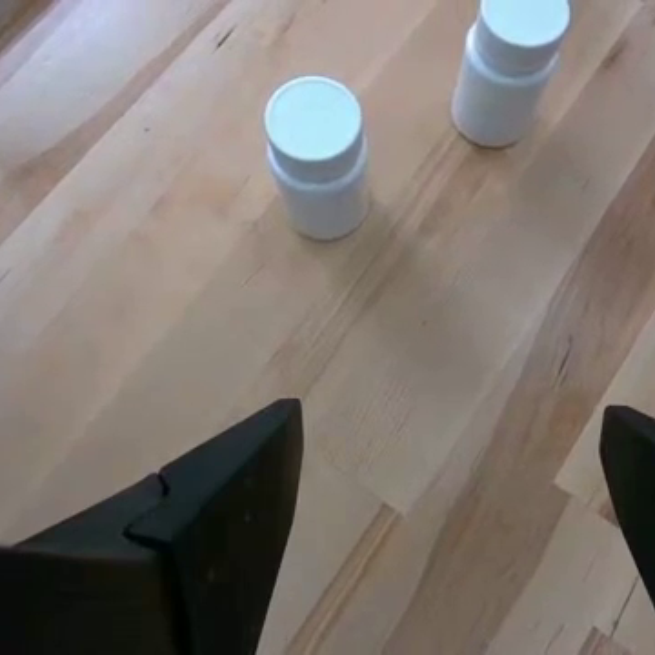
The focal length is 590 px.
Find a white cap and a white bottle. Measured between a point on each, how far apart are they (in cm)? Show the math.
White cap: pixel (313, 108), depth ≈ 21.4 cm
White bottle: pixel (519, 30), depth ≈ 22.7 cm
Difference across the image ≈ 8.5 cm
Depth difference = 22.7 - 21.4 = 1.3 cm
Total distance = √(difference across the image² + depth difference²) = √(8.5² + 1.3²) = 8.6 cm
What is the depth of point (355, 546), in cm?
24.4
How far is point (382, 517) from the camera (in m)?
0.248
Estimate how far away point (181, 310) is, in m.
0.265
